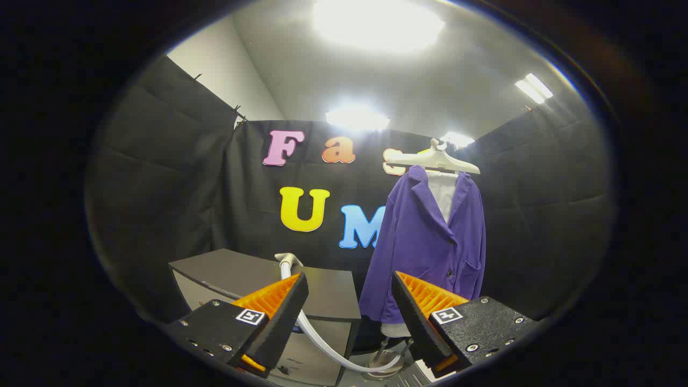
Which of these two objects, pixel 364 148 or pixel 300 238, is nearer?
pixel 300 238

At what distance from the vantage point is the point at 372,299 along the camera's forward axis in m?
0.48

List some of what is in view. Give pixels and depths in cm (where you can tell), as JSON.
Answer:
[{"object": "white hanger", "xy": [435, 158]}, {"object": "white shirt", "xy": [444, 193], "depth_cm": 54.0}, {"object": "grey box-shaped cabinet", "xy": [323, 295], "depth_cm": 36.8}]

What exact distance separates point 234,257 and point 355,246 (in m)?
0.69

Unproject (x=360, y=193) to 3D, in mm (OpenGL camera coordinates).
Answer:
(76, 54, -1117)

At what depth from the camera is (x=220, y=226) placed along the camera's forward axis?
0.86 metres

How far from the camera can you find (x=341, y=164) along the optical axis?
117.9 cm

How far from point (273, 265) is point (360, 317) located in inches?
14.80

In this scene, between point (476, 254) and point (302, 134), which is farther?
point (302, 134)

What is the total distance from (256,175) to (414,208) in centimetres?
96.7

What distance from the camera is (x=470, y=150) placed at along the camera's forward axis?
1166mm

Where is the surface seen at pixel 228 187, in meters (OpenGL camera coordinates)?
(-0.753, 0.096, -0.923)

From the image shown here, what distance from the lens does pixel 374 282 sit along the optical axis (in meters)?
0.50

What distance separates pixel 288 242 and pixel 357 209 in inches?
19.31

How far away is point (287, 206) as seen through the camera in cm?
106.3

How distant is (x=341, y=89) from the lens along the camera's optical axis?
6.919 feet

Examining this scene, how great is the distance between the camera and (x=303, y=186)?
1117 mm

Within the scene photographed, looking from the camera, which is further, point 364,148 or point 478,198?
point 364,148
